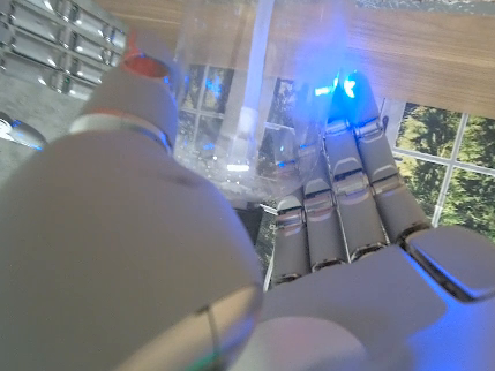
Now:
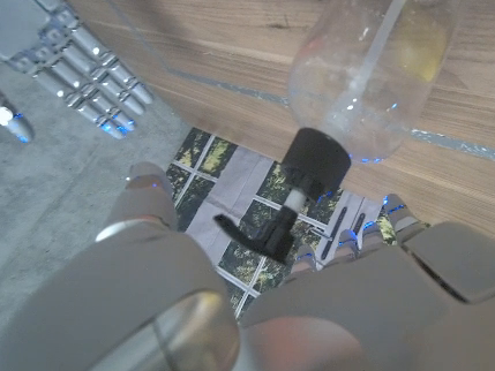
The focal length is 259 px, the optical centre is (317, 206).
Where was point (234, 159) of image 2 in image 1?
[235, 87]
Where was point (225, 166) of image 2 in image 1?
[228, 98]
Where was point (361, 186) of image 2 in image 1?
[379, 84]
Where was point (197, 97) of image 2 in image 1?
[176, 19]
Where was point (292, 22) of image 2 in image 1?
out of view
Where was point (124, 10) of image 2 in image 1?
out of view
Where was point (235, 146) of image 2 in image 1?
[232, 72]
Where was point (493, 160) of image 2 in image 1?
out of view
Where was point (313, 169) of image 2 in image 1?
moved
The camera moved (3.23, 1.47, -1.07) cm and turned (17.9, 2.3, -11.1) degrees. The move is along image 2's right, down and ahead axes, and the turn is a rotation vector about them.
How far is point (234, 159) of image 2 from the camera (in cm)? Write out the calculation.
Same point in image 1: (235, 87)
Lens distortion: small, but non-square pixels can throw off triangulation
Estimated depth ~ 77.7 cm
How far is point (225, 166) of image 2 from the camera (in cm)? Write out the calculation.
Same point in image 1: (228, 98)
Lens distortion: small, but non-square pixels can throw off triangulation
Estimated depth ~ 77.9 cm
